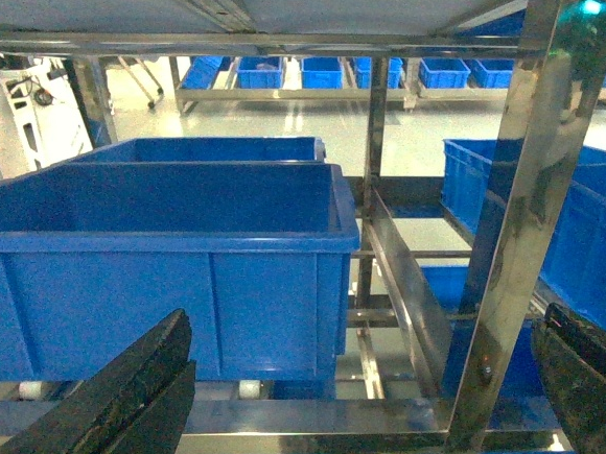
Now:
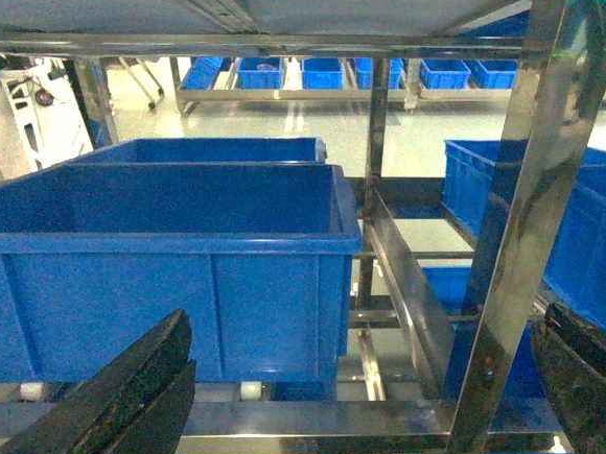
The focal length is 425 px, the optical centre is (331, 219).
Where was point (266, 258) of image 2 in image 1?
[265, 257]
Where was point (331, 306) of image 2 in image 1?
[329, 305]
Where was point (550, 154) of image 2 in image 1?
[546, 153]
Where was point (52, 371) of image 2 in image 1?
[52, 370]
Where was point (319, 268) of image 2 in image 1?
[317, 267]
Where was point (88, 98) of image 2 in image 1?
[87, 98]
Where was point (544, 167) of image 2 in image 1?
[541, 166]
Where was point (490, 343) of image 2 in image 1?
[488, 341]
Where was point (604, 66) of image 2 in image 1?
[599, 65]
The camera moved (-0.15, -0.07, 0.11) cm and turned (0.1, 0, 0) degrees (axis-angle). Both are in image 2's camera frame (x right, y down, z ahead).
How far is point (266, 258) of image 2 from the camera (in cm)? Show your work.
In image 1: (265, 257)
Lens distortion: small
Without the rotation = (265, 257) rotated by (-0.1, 0, 0) degrees = (265, 258)
Parallax in x = 265 - 266 = -1 px, too small to triangulate
Depth by eye ≈ 38.2 cm
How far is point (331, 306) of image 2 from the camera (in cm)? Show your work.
In image 1: (329, 305)
Lens distortion: small
Without the rotation = (329, 305) rotated by (-0.1, 0, 0) degrees = (329, 306)
Parallax in x = 329 - 331 = -2 px, too small to triangulate
Depth by eye ≈ 41.1 cm
